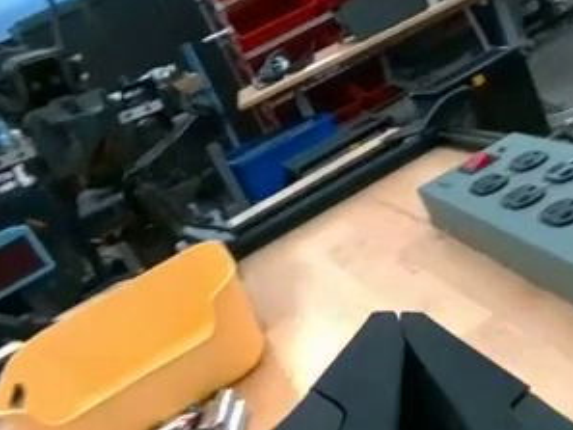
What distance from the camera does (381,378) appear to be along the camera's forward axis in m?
0.077

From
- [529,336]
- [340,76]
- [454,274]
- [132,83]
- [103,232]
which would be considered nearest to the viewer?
[529,336]

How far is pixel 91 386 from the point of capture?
0.573 metres

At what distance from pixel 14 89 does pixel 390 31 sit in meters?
2.473

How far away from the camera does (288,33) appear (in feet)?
11.128

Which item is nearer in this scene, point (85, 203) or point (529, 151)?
point (529, 151)

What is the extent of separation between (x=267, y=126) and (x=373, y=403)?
138.90 inches

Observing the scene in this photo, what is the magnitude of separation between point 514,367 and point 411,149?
455 millimetres

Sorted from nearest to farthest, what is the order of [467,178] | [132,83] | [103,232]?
[467,178] → [132,83] → [103,232]

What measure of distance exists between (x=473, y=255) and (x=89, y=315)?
33.7 centimetres

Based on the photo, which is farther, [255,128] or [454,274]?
[255,128]

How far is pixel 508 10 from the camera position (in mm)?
3281

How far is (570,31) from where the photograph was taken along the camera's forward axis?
4283 mm

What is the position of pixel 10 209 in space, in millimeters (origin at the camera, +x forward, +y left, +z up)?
(2670, 1122, 22)

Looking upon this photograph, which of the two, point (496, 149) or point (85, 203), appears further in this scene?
point (85, 203)

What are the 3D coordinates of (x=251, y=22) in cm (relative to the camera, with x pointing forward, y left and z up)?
(352.6, 18.3, 106.9)

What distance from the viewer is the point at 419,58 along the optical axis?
10.862 feet

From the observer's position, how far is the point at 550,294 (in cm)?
40.1

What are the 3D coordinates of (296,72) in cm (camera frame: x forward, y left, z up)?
(304.6, -5.4, 68.7)

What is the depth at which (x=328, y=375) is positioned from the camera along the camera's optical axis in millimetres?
78

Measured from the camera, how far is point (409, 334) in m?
0.093

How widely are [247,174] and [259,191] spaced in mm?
92

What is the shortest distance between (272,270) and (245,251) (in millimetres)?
89
